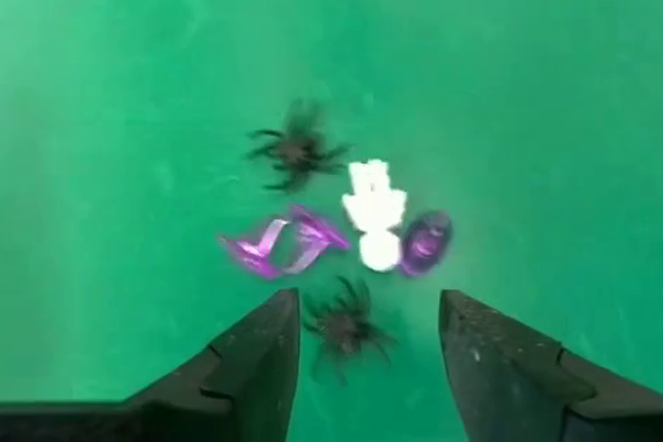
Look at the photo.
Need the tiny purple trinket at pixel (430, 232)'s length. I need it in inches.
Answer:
0.9 in
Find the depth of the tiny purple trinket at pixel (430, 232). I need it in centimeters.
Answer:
15.1 cm
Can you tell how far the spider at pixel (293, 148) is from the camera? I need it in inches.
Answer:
6.3 in
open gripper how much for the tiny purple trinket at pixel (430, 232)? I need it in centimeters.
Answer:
1.4 cm
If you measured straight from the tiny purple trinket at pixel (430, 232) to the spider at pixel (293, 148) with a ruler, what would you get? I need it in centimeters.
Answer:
5.5 cm
